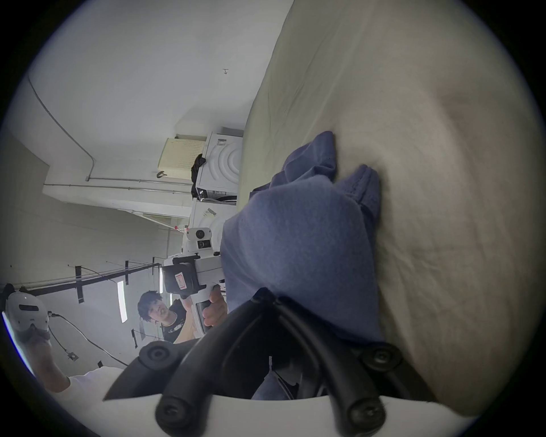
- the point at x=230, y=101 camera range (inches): 40.7
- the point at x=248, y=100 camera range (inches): 40.4
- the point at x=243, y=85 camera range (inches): 34.6
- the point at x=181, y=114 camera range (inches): 43.5
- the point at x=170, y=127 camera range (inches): 49.1
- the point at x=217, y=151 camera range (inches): 48.7
